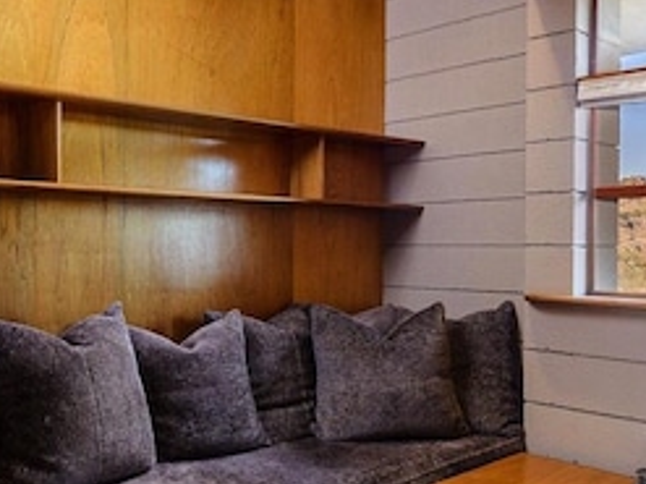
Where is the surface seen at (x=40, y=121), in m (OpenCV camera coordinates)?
(-0.99, -0.42, 2.51)

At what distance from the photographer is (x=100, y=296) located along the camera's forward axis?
2.77 metres

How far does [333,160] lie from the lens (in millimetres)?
3545

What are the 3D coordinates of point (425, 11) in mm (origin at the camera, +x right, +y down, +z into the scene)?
(457, -1079, 3564)

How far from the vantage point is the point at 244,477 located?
7.75ft

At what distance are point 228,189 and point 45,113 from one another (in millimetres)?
922

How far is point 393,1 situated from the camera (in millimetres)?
3711

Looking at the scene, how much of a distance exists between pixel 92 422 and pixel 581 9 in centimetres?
229

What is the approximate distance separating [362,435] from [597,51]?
1.72 m

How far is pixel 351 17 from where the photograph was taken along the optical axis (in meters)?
3.64

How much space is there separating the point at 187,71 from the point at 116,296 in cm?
97

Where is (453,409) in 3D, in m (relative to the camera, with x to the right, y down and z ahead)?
(0.49, 0.65, 2.94)

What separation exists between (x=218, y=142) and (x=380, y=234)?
3.37ft

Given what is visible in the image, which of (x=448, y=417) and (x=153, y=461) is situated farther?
(x=448, y=417)

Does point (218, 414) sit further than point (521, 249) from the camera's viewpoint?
No

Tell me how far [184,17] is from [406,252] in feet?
5.03

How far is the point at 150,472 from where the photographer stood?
7.64 feet

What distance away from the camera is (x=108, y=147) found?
9.18 feet

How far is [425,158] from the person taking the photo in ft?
11.8

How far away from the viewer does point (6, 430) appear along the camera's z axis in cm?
207
